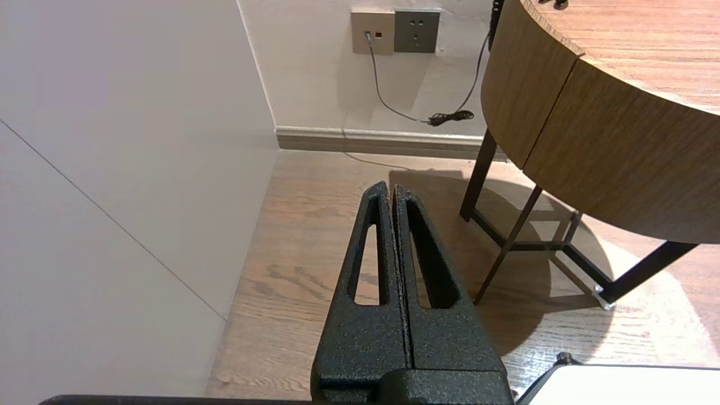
Question: What distance separates the spot at pixel 277,264 from the camera? Report lengths in cm. Leave out the unit.
Answer: 96.5

Question: For this image, determine the depth of the spot at pixel 417,70. Report lengths in cm. Leave out the unit.
Answer: 90.7

Question: Compute the depth of the spot at pixel 266,209 in camera coordinates. Report lengths in cm. Leave out the unit.
Answer: 107.5

Question: So how far is the spot at pixel 16,288 from the spot at pixel 417,70? Report lengths in cm. Leave out the unit.
Answer: 84.6

Question: Determine whether the spot at pixel 550,234 or the spot at pixel 16,288 is closer to the camera.
Answer: spot at pixel 16,288

